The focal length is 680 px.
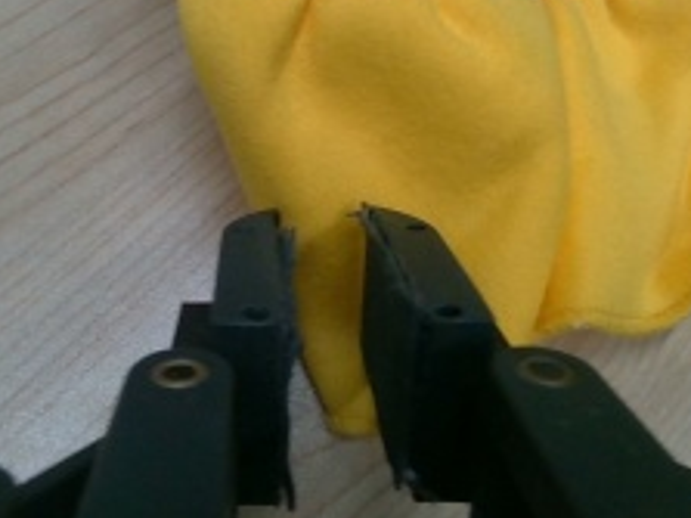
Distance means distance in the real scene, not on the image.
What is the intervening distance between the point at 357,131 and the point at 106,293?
5.0 centimetres

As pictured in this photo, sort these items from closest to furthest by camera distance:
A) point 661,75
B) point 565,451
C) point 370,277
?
point 565,451 < point 370,277 < point 661,75

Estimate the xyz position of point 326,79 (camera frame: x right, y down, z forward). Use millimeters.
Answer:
(-3, -26, 96)

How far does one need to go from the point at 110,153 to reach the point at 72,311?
0.100ft

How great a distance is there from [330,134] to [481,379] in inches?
1.60

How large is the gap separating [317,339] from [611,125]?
61mm

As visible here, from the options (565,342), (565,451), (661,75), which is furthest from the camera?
(661,75)

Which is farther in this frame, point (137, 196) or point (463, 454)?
point (137, 196)

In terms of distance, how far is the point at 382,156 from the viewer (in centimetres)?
9.9

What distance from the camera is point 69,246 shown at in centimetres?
11.1

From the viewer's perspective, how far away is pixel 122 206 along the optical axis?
11.6 centimetres

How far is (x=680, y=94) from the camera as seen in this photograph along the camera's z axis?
13.3 cm

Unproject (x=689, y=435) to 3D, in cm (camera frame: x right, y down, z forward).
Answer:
(5.7, 2.9, 12.2)

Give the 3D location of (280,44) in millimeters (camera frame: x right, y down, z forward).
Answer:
(-9, -31, 95)

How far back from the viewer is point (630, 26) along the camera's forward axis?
0.14 metres

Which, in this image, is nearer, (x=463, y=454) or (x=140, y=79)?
(x=463, y=454)

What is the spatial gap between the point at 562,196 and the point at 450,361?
0.04 meters

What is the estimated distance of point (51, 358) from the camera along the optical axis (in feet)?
0.34

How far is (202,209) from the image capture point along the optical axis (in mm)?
118

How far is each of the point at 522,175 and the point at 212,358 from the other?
0.06 m

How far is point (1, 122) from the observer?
0.382ft

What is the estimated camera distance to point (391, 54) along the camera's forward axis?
0.09m

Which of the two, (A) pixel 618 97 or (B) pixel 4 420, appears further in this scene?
(A) pixel 618 97
